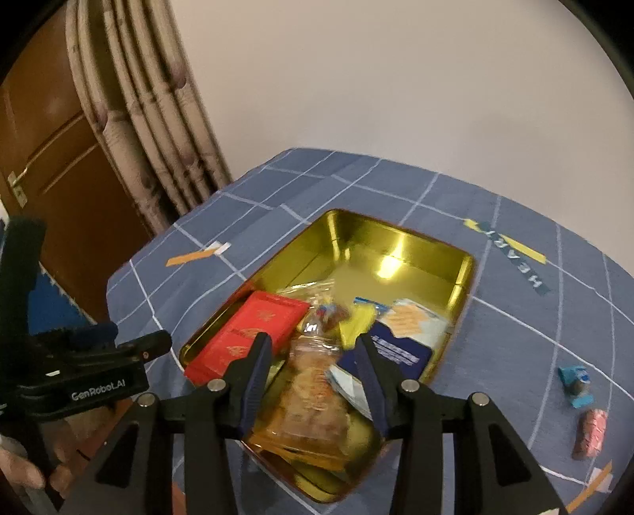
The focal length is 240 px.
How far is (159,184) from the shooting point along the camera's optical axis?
0.840 metres

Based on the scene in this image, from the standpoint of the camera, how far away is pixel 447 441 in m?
0.137

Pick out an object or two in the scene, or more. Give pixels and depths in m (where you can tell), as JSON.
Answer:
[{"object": "dark blue pouch", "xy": [400, 349], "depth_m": 0.164}, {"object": "gold tin", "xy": [400, 254], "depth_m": 0.263}, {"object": "red packet", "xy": [254, 329]}, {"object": "blue checked tablecloth", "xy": [527, 329]}]

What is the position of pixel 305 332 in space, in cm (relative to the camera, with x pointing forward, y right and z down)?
(19.6, -0.6, 4.8)

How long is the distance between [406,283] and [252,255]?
0.198 metres

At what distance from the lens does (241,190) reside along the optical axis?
1.588 feet

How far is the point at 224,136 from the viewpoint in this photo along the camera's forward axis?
32.15 inches

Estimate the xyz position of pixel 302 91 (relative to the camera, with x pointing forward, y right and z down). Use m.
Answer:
(0.460, -0.025, -0.433)

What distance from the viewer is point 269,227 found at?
13.75 inches

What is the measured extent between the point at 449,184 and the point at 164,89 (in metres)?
1.016

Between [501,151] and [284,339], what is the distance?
427mm

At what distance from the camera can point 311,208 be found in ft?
1.230

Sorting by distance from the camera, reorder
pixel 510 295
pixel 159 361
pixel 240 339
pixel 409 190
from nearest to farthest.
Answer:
1. pixel 240 339
2. pixel 510 295
3. pixel 159 361
4. pixel 409 190

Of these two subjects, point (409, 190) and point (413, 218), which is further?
point (409, 190)

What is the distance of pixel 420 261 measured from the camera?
0.249m

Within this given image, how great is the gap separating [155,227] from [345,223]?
92.7 centimetres

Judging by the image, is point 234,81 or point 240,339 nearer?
point 240,339

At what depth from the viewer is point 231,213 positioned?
1.401 feet
